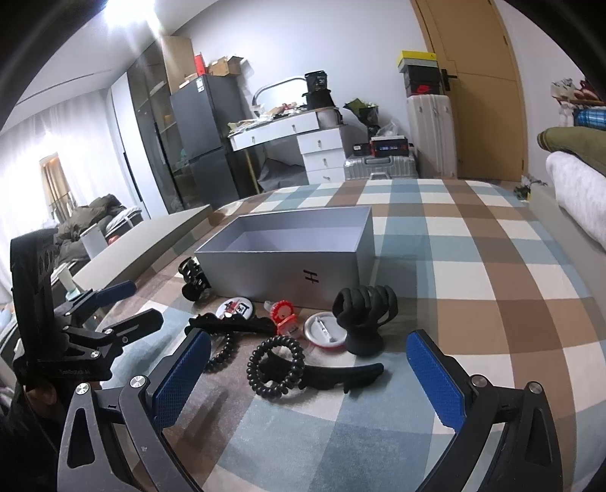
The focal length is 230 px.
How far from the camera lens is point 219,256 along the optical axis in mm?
225

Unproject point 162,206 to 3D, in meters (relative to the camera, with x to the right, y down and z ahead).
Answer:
(-1.917, -0.732, 2.531)

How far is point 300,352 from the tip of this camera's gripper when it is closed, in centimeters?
4.1

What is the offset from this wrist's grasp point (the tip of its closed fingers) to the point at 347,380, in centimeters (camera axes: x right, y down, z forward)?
(2.4, 4.3, 1.2)

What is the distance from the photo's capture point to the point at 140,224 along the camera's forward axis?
0.642 meters

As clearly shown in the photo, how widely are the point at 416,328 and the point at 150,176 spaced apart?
320.0 centimetres

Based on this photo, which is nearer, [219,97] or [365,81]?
[365,81]

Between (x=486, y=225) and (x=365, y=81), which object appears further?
(x=365, y=81)

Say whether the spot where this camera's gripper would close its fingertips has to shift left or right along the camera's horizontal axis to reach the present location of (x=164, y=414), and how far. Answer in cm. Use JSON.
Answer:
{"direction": "left", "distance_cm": 5.2}

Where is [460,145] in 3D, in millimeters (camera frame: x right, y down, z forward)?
(1323, -1042, 1551)

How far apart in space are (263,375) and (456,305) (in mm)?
175

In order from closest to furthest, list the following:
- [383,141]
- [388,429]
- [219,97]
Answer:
[388,429] → [383,141] → [219,97]

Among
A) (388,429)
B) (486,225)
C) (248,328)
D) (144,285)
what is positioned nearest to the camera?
(388,429)

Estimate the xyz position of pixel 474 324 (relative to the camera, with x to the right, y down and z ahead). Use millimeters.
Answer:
(139, 52, 156)

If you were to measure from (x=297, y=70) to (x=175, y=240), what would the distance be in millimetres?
2073

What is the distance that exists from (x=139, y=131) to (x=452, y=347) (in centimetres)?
327.2

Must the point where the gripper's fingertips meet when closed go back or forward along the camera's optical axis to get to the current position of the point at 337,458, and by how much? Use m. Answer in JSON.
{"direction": "back", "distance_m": 0.027}

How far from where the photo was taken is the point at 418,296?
0.664ft

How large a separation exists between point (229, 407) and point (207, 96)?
2220mm

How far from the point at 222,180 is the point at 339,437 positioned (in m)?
2.227

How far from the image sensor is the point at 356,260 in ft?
0.580

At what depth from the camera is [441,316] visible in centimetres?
17.5

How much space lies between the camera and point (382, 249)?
28.1 centimetres

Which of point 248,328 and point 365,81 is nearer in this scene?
point 248,328

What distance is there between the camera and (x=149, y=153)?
209.7cm

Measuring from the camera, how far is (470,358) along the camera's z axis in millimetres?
133

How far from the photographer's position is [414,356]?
9.7cm
